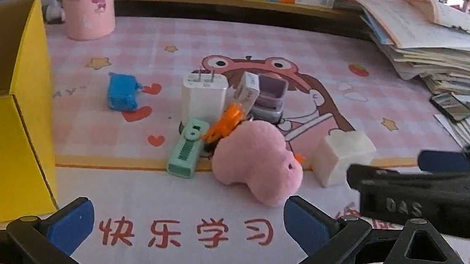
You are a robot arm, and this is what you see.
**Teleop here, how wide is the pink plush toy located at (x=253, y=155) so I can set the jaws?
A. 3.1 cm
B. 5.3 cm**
B.

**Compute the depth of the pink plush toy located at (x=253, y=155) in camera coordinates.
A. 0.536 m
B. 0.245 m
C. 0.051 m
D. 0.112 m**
B.

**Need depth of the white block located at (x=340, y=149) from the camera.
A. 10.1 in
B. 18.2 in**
A.

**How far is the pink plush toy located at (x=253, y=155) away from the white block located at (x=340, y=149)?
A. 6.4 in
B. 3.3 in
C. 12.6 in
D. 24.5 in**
B.

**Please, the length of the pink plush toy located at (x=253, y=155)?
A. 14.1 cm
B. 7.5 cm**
B.

